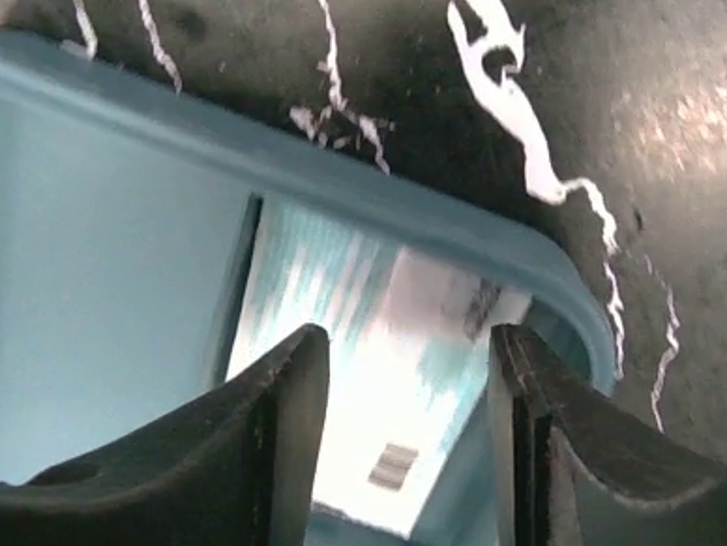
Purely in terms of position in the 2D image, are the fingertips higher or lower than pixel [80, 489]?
In the 2D image, the fingertips appear higher than pixel [80, 489].
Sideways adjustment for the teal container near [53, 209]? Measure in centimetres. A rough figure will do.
Roughly 8 centimetres left for the teal container near [53, 209].
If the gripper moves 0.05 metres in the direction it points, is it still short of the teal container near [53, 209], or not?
no
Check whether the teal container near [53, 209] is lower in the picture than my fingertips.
No.
